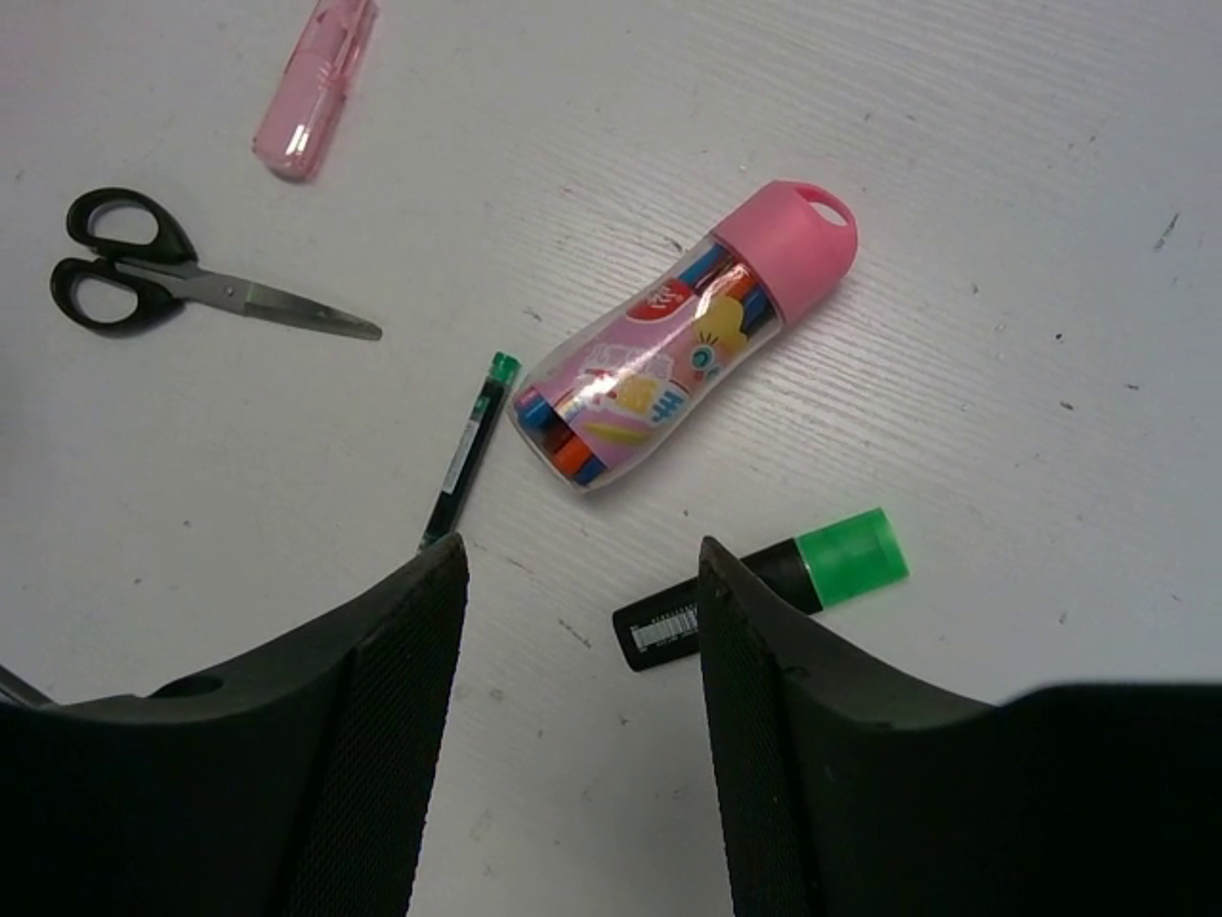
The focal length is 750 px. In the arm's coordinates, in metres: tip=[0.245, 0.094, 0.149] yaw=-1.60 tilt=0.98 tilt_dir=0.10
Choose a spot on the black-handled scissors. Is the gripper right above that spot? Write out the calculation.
Black-handled scissors: at (159, 272)
Going straight down, the gripper lands at: (663, 541)
Error right in the picture: about -0.223 m
Error up in the picture: about 0.117 m
Picture right, in the arm's axes = (cos(yaw), sin(yaw)) = (cos(-1.60), sin(-1.60)) = (-0.029, -1.000)
Picture up, in the arm's axes = (-sin(yaw), cos(yaw)) = (1.000, -0.029)
Move = error right * picture right + error up * picture up = -0.223 * (-0.029, -1.000) + 0.117 * (1.000, -0.029) = (0.123, 0.220) m
Goal = tip + move = (0.245, 0.094) + (0.123, 0.220) = (0.368, 0.314) m
Distance to move = sqrt(0.123^2 + 0.220^2) = 0.252 m
Lined up (within 0.02 m)? 0.252 >= 0.02, so no
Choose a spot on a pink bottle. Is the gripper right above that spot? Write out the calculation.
Pink bottle: at (617, 386)
Going straight down, the gripper lands at: (663, 541)
Error right in the picture: about -0.010 m
Error up in the picture: about 0.052 m
Picture right, in the arm's axes = (cos(yaw), sin(yaw)) = (cos(-1.60), sin(-1.60)) = (-0.029, -1.000)
Picture up, in the arm's axes = (-sin(yaw), cos(yaw)) = (1.000, -0.029)
Move = error right * picture right + error up * picture up = -0.010 * (-0.029, -1.000) + 0.052 * (1.000, -0.029) = (0.052, 0.008) m
Goal = tip + move = (0.245, 0.094) + (0.052, 0.008) = (0.297, 0.102) m
Distance to move = sqrt(0.052^2 + 0.008^2) = 0.053 m
Lined up (within 0.02 m)? 0.053 >= 0.02, so no
